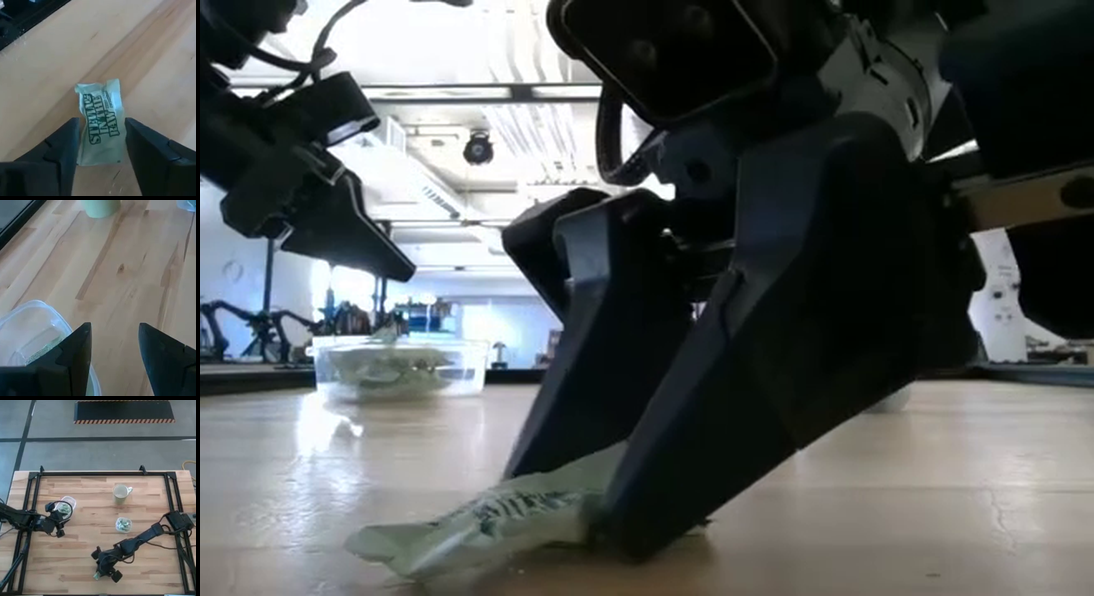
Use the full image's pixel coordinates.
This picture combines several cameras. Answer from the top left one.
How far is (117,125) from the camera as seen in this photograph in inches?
4.19

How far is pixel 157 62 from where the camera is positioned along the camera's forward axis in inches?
5.38

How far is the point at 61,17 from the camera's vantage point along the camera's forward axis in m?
0.153

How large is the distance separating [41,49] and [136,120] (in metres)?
0.090

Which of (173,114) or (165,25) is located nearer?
(173,114)

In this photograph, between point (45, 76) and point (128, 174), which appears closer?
point (128, 174)

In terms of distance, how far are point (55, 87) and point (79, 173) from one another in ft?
0.193

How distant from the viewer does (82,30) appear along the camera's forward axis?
5.82 inches

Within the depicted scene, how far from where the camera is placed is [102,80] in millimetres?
128

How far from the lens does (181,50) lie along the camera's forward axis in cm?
14.3

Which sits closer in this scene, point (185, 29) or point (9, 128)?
point (9, 128)

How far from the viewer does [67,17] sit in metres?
0.153

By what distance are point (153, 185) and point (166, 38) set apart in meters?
0.115

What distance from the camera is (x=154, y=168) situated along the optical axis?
0.075m

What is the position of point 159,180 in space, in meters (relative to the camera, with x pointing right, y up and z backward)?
(0.024, -0.033, -0.072)

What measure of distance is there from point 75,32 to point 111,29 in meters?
0.030

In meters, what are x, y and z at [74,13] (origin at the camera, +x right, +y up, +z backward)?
(-0.021, 0.075, -0.156)
